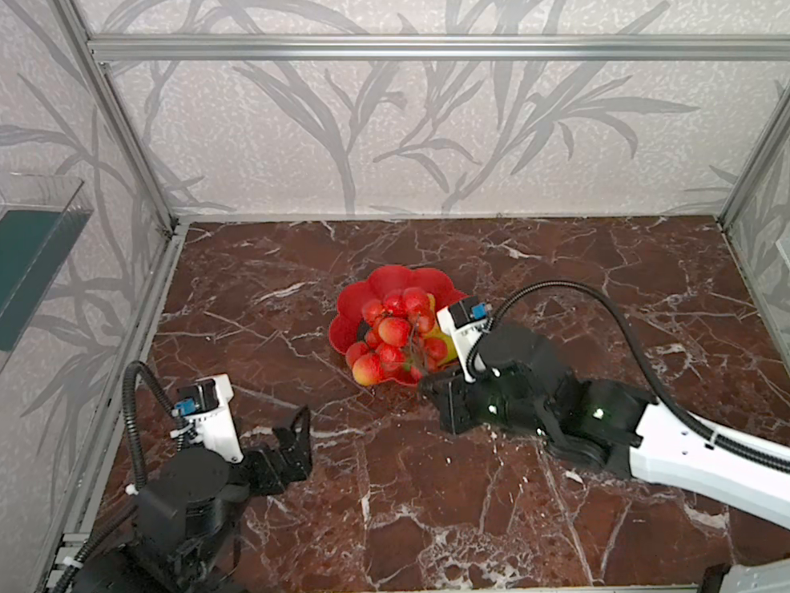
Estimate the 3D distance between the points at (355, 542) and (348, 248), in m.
0.56
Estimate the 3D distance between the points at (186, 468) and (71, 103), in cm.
72.6
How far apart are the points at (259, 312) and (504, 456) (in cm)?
50.8
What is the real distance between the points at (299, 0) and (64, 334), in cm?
64.7
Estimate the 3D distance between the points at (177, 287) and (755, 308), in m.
1.10
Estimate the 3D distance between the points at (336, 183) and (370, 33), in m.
0.34
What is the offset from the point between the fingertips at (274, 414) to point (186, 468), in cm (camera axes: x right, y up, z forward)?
-2.6, 0.3, -20.3
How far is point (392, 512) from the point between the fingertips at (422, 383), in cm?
23.9
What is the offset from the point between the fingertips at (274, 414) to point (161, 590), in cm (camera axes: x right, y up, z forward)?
-3.8, -9.2, -22.3
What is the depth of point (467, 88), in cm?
105.1
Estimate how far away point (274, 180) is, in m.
1.20
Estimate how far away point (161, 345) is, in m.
1.05
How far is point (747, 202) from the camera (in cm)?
121.2
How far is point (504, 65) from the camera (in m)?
1.02
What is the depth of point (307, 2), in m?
0.93
